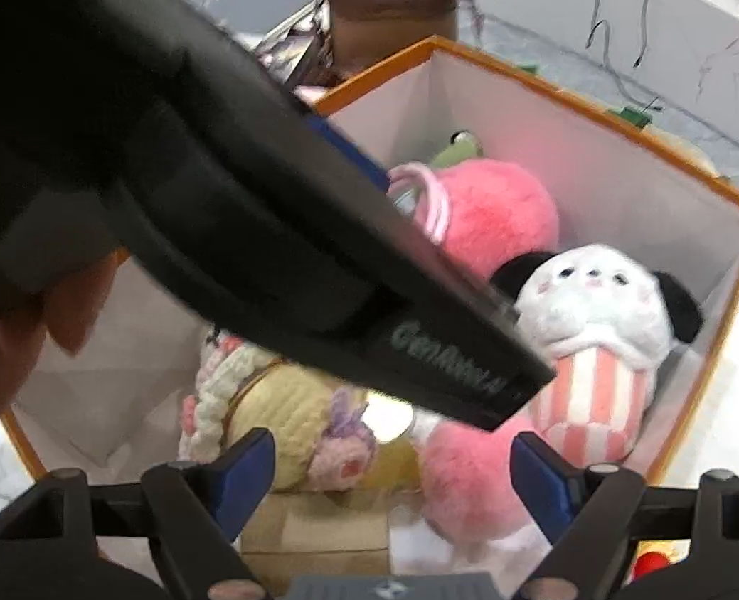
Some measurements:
Can you tell how much farther the camera is from the point at 405,87 than from the point at 615,537? Tell me briefly. The front-to-back separation from the point at 615,537 back to the point at 405,87 is 229 mm.
From where this photo was taken, how far away is the point at 87,415? Tell me briefly. The point at 87,415 has a depth from the camera of 236 mm.
Looking at this photo, would you say the point at 711,206 is nearer to the camera than the point at 34,521? no
Give me the range from the camera to the point at 677,0. Tell me briefly. The range from the camera to the point at 677,0 is 933 mm.
